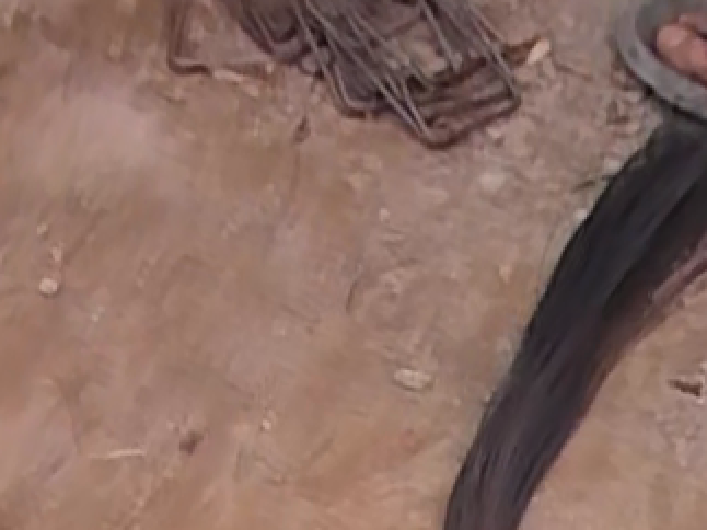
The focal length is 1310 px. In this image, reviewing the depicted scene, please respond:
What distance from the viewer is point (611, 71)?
0.99 m

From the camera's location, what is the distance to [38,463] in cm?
67.9

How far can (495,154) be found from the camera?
35.63 inches

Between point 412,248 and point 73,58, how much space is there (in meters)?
0.31

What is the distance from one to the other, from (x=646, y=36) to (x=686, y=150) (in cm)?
11.9

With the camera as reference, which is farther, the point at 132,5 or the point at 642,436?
the point at 132,5

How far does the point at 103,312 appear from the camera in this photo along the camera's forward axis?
748 millimetres

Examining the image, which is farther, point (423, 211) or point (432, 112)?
point (432, 112)

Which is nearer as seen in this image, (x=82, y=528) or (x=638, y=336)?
(x=82, y=528)

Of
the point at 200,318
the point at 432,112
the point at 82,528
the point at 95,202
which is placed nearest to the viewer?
the point at 82,528

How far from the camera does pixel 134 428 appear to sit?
2.293 feet

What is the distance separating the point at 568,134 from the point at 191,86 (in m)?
0.27

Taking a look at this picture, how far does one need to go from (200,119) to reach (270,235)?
10.5 centimetres

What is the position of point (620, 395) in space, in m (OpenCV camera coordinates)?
(0.149, 0.072, 0.733)

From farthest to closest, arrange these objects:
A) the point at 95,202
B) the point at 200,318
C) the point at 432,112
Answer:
the point at 432,112, the point at 95,202, the point at 200,318

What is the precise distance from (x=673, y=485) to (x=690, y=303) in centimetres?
14.8

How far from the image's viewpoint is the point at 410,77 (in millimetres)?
930

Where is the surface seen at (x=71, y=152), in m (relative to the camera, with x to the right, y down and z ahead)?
(-0.183, -0.073, 0.845)

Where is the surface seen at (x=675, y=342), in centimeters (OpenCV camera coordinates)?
(19.1, 4.6, 78.1)

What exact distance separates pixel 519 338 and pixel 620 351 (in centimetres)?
5.7

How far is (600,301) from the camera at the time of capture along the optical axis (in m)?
0.78

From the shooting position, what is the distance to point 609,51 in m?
0.99

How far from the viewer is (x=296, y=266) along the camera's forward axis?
2.628ft
